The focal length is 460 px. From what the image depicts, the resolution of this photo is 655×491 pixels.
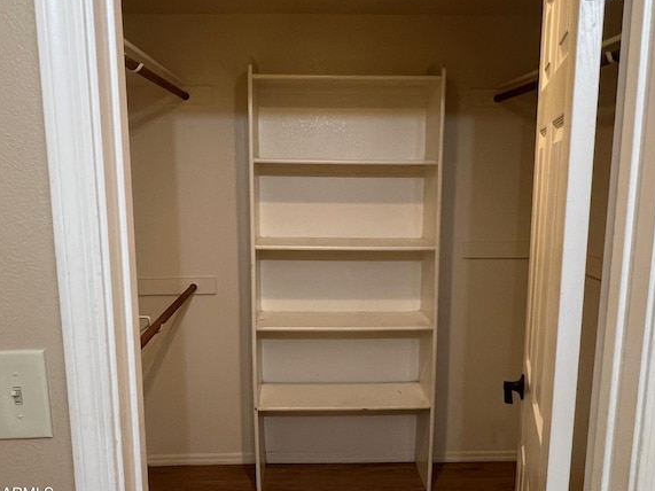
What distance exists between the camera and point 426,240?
2406 mm

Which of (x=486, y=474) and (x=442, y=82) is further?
(x=486, y=474)

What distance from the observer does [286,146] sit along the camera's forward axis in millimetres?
2418

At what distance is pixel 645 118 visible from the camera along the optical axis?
26.3 inches

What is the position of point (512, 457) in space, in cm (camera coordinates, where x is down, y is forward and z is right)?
(122, 268, 106)

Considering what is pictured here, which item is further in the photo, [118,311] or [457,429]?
[457,429]

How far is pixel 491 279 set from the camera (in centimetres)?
254

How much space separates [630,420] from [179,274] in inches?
85.2

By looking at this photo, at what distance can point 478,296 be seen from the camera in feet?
8.37

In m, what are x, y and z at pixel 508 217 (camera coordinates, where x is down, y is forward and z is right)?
(-0.15, 2.49, 0.97)

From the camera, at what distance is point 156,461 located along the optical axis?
8.62 feet

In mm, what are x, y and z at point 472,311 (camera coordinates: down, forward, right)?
(364, 2565, 797)

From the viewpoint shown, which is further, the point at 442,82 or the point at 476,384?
the point at 476,384

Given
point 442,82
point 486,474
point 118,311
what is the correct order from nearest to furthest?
point 118,311 < point 442,82 < point 486,474

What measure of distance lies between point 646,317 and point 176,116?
2.22 metres

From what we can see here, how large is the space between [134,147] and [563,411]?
2223 millimetres

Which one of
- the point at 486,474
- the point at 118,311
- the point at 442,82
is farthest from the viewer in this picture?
the point at 486,474

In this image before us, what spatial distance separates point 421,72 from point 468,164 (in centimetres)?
53

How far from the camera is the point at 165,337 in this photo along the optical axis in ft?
8.23

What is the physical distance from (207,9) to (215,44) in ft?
0.51

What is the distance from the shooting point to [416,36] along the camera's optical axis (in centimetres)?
234

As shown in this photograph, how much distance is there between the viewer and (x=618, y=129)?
2.36 ft

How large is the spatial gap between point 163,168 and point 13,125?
6.03ft
